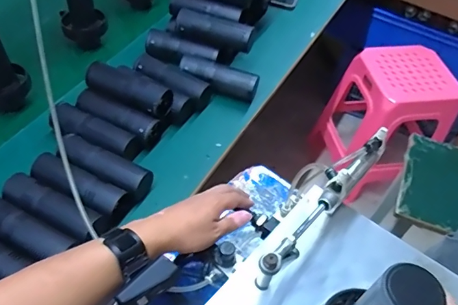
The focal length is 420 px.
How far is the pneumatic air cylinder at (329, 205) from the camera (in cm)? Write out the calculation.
Edge pixels: (385, 128), (255, 283)
Actual size ≈ 24.2 cm
Size in pixels = √((385 − 255)² + (283 − 128)²) = 202 px
Depth = focal length × actual size ÷ size in pixels = 420 × 24.2 ÷ 202 = 50.3 cm
